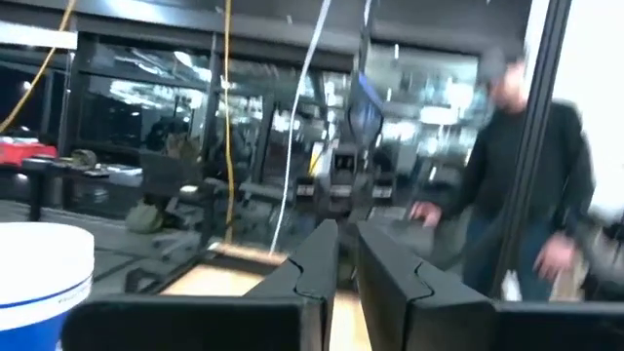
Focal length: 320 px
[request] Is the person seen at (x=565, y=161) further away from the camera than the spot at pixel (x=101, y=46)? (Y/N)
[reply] N.
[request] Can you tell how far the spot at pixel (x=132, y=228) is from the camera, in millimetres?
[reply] 3414 mm.
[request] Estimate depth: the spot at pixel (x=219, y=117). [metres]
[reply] 3.531 m.
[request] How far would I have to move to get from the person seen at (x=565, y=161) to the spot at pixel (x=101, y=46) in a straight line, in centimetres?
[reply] 428.6 cm.
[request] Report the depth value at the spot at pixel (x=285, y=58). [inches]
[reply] 133.5 in.
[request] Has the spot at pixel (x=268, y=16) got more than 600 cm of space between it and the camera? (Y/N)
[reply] N.
